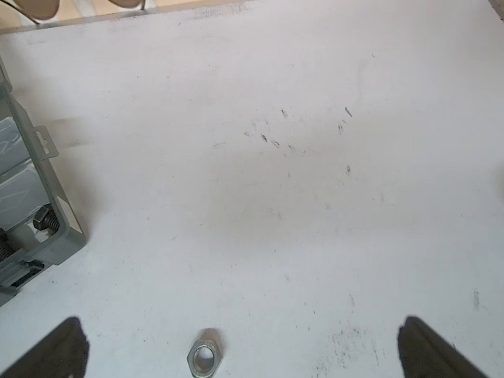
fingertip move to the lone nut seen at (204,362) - 0.03 m left / 0.16 m down / 0.10 m forward
